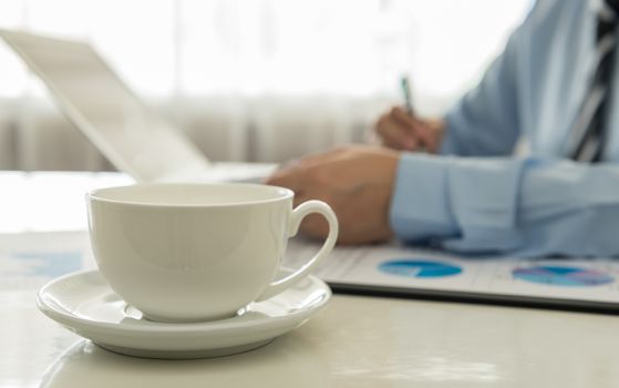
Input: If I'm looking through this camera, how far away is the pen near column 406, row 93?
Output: Around 51.8 in
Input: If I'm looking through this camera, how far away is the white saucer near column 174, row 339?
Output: Around 23.1 in
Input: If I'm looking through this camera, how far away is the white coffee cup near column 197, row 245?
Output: Around 23.8 in
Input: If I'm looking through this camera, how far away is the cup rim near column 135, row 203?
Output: Around 23.8 in
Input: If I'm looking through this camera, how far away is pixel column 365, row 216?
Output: Around 37.1 in
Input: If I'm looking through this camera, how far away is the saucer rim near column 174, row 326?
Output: Around 23.6 in
